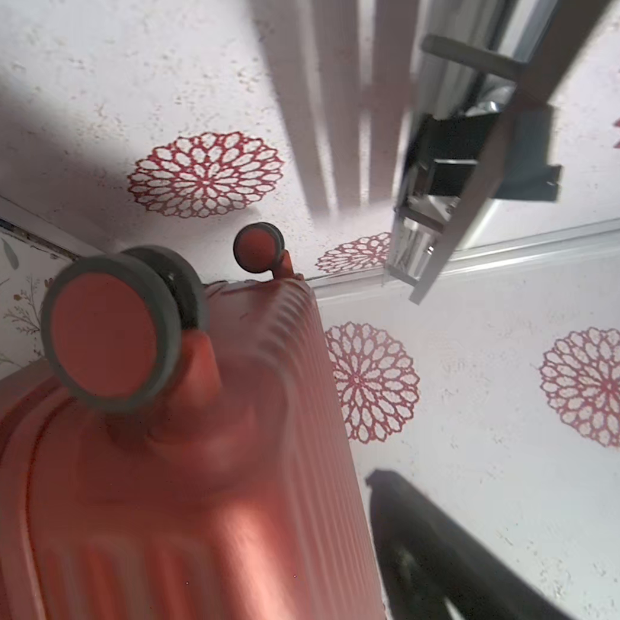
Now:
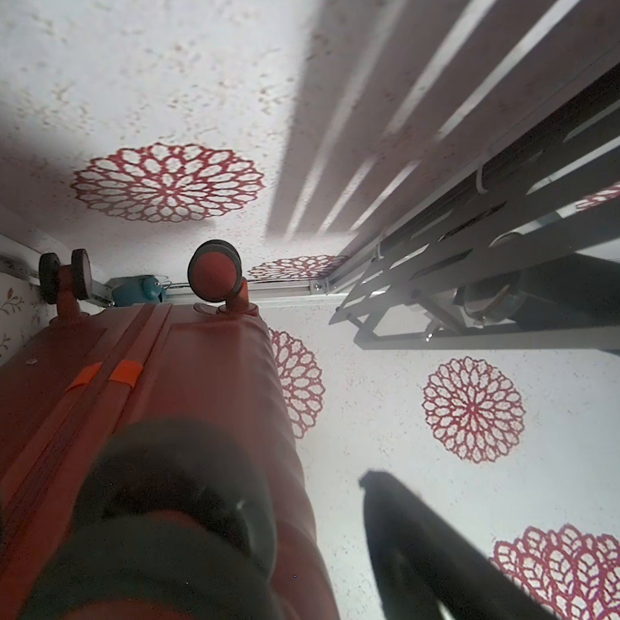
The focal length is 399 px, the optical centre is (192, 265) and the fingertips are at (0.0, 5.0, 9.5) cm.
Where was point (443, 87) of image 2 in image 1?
[384, 34]
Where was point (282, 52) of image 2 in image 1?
[238, 40]
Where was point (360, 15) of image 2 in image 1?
out of view
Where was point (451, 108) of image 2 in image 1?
[407, 48]
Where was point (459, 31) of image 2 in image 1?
out of view
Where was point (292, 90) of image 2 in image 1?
[262, 68]
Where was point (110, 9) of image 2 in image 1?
[113, 42]
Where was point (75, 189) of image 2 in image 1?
[132, 192]
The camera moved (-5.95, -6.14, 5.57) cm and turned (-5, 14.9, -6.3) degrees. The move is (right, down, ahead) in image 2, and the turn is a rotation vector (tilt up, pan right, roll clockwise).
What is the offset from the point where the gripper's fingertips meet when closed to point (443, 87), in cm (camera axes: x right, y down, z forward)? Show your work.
Same point in image 1: (384, 34)
Lens distortion: small
Without the rotation = (384, 34) rotated by (5, -14.9, 6.3) degrees = (299, 26)
Disparity in x = 299 − 443 = -144 px
Pixels from centre = 299 − 192 = 107 px
Depth = (focal length × move right − pixels from centre × move ahead) ÷ disparity = (399 × (-5.95) − 107 × 5.57) ÷ (-144) = (-2374.05 − 595.99) ÷ (-144) = -2970.04 ÷ (-144) = 20.6 cm
Right of the camera ≈ 13.1 cm
Down from the camera ≈ -8.7 cm
Offset = (right, down, depth) − fingertips = (13.1, -8.7, 20.6) − (0.0, 5.0, 9.5) = (13.1, -13.7, 11.1) cm
Would closing now pinch that exact spot? no
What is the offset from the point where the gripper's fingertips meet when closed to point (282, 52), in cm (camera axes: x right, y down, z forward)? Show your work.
Same point in image 1: (238, 40)
Lens distortion: small
Without the rotation = (238, 40) rotated by (5, -14.9, 6.3) degrees = (161, -6)
Disparity in x = 161 − 282 = -121 px
Pixels from centre = 161 − 192 = -31 px
Depth = (focal length × move right − pixels from centre × move ahead) ÷ disparity = (399 × (-5.95) − (-31) × 5.57) ÷ (-121) = (-2374.05 − (-172.67)) ÷ (-121) = -2201.38 ÷ (-121) = 18.2 cm
Right of the camera ≈ 4.1 cm
Down from the camera ≈ -9.1 cm
Offset = (right, down, depth) − fingertips = (4.1, -9.1, 18.2) − (0.0, 5.0, 9.5) = (4.1, -14.1, 8.7) cm
Would closing now pinch that exact spot? no
